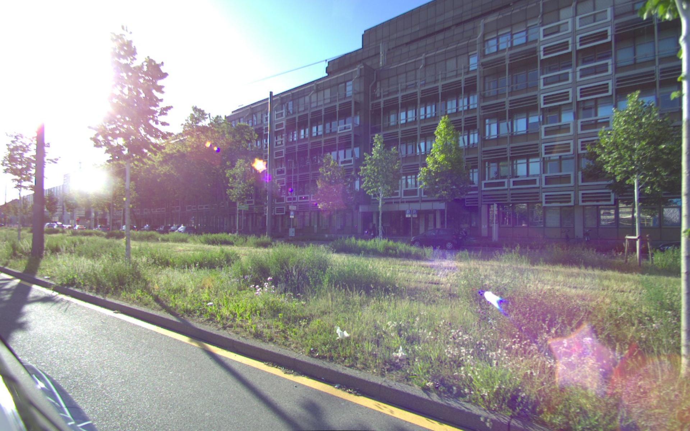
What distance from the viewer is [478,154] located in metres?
34.5

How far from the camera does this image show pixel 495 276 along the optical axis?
906 centimetres

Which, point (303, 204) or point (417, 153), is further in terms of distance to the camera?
point (303, 204)

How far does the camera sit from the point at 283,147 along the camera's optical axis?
51.1 metres

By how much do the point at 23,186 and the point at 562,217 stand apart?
35796mm

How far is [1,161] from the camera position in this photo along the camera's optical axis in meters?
16.3

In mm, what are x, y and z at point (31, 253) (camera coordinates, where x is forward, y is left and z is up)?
(13756, 11807, -1456)

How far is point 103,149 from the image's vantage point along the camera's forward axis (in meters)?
8.96

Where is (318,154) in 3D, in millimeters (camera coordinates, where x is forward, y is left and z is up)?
(49209, 2937, 7950)

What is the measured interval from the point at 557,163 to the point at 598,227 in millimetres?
5897

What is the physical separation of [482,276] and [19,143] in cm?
2018

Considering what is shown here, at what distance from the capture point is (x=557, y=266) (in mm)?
11204

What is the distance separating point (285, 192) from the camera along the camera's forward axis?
5116 cm

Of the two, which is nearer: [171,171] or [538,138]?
[538,138]

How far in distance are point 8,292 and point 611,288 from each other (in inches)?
491

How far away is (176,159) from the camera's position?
45232mm

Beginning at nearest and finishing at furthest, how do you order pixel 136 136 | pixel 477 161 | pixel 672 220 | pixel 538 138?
pixel 136 136 < pixel 672 220 < pixel 538 138 < pixel 477 161

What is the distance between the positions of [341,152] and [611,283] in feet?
130

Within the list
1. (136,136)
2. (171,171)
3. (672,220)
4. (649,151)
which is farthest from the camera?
(171,171)

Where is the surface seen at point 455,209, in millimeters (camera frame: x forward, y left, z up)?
(35016, -11356, 457)

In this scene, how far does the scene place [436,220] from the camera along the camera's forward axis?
40.7m

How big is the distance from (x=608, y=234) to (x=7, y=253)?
36.6 meters

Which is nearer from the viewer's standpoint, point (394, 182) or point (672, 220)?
point (394, 182)
